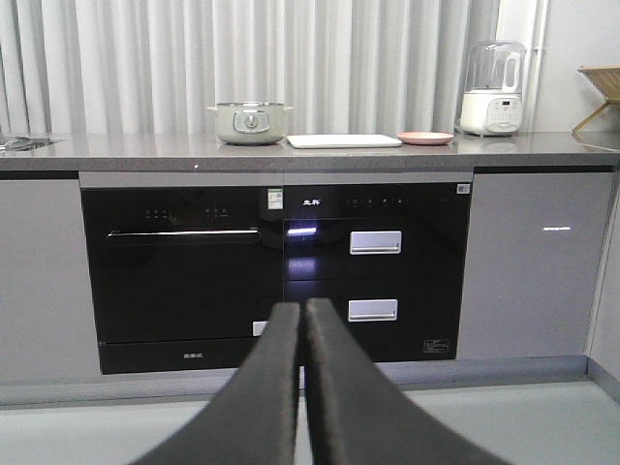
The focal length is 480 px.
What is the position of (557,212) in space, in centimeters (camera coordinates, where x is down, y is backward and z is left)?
(-0.3, -153.1, -82.2)

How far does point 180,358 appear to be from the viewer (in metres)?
1.57

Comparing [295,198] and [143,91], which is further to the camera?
[143,91]

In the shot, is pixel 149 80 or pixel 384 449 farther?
pixel 149 80

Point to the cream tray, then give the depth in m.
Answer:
[344, 140], 1.693 m

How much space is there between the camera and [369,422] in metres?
0.07

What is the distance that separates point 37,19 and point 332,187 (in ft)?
4.50

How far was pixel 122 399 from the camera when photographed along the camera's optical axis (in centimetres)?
159.8

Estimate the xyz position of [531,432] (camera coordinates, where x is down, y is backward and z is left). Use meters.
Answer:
(0.663, -1.462, -0.705)

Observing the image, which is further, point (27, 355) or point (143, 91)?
point (143, 91)

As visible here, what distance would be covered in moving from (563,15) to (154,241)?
1833 mm

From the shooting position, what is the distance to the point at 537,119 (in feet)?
6.82

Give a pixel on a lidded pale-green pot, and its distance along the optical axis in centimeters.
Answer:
(250, 122), 157.1 centimeters

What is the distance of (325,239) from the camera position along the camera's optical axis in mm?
1498

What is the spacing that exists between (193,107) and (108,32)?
431 millimetres

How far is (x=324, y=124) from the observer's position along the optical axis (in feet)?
6.75

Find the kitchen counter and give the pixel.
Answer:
(146, 151)

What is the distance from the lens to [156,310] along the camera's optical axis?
1503 mm

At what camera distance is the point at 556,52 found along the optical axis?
2005 millimetres

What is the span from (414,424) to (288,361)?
27 millimetres
